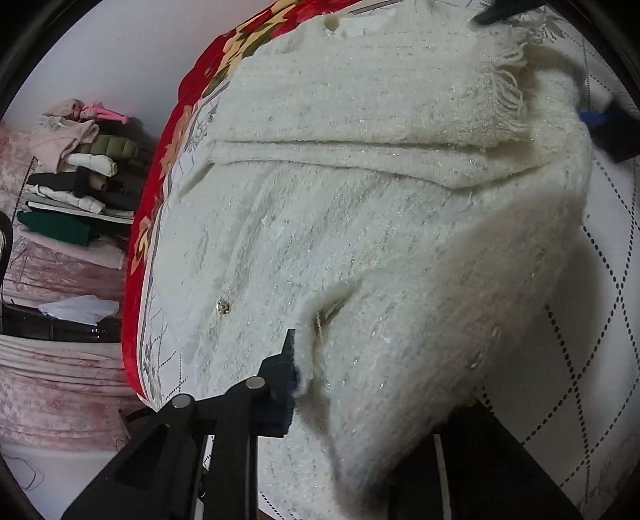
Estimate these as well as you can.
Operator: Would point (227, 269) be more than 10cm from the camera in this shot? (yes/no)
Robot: Yes
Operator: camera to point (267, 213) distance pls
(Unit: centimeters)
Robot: 18.9
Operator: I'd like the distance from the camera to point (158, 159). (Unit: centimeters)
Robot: 54.8
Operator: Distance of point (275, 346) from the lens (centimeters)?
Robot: 15.3
